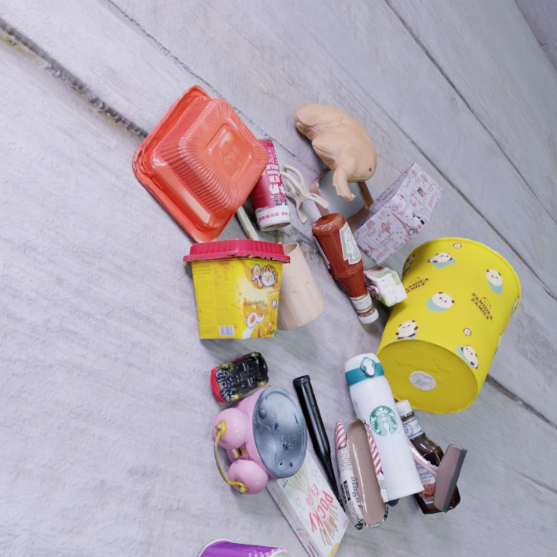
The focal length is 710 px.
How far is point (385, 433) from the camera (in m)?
1.076
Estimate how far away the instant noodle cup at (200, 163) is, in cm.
95.2
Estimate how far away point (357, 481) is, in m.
1.018
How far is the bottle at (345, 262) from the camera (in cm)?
121.5
